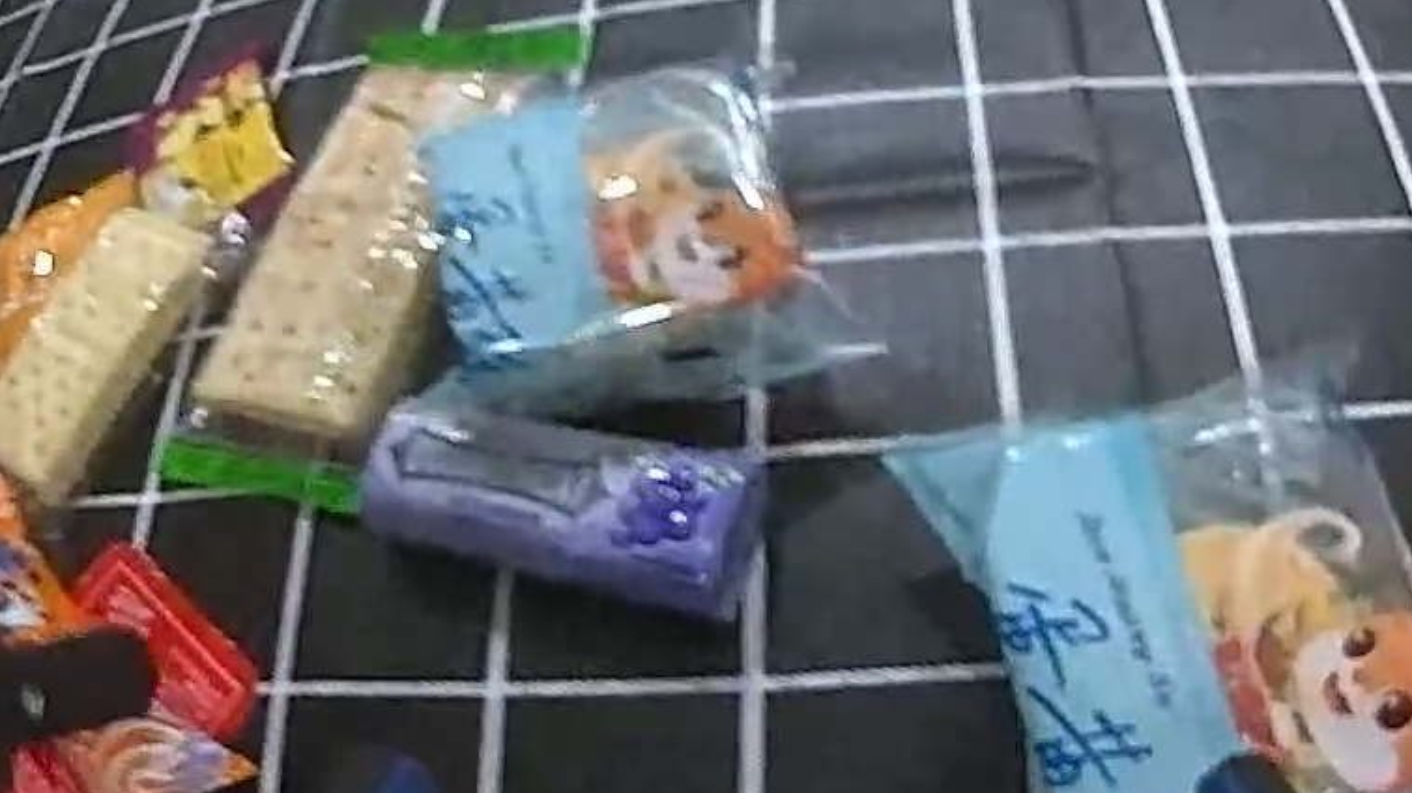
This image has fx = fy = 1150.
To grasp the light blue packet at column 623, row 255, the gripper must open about 2.6 inches.
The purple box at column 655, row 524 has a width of 1.1 inches.
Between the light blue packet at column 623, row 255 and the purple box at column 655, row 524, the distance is 2.0 inches.
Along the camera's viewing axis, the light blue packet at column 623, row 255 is 8.1 inches out.
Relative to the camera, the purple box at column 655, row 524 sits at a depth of 7.7 inches.
